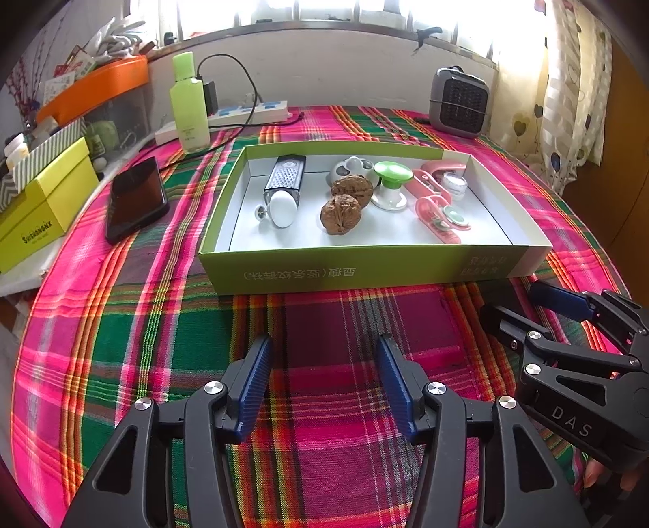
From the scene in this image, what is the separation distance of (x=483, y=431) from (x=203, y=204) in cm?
25.0

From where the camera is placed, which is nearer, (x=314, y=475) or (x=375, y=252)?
(x=314, y=475)

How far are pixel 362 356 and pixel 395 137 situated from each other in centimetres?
32.6

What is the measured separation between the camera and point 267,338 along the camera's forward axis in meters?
0.114

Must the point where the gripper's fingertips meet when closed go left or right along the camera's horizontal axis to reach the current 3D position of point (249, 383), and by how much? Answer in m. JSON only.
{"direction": "left", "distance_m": 0.027}

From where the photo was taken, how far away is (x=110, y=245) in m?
0.174

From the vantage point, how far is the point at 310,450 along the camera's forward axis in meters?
0.093

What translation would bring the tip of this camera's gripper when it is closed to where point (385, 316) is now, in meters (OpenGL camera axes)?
(0.035, 0.012, -0.006)

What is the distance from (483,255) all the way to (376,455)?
0.125 metres

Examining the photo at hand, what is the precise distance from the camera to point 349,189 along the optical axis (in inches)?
6.95

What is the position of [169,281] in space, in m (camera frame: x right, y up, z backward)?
(-0.108, -0.003, -0.150)

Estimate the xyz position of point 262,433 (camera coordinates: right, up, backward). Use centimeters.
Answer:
(-2.9, -7.2, -9.6)

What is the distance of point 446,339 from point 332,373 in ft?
0.222

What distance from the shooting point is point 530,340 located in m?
0.085

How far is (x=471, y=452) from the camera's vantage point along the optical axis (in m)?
0.085

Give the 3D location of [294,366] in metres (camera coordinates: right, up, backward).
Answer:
(-0.015, -0.045, -0.118)

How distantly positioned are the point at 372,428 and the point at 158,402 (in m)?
0.111

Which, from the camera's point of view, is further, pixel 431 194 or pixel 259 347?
pixel 431 194

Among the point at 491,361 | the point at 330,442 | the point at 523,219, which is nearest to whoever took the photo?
the point at 330,442

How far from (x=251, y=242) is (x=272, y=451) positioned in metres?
0.131

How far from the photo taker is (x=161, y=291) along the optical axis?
0.474ft

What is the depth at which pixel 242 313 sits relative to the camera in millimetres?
136

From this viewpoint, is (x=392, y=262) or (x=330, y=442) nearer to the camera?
(x=330, y=442)

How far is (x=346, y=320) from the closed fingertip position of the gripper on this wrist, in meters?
0.017

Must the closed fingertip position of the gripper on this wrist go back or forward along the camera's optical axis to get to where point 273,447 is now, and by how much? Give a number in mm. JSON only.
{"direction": "back", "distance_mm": 38}

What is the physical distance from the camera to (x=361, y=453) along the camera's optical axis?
91 millimetres

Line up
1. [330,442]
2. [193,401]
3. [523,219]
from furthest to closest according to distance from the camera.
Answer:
[523,219] → [330,442] → [193,401]
